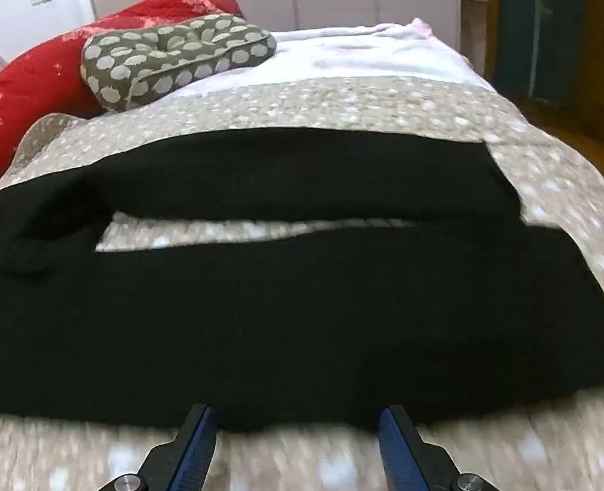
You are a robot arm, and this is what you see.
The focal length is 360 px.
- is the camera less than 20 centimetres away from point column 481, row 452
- Yes.
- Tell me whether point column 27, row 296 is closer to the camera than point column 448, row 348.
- No.
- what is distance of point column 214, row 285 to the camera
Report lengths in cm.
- 17.6 centimetres.
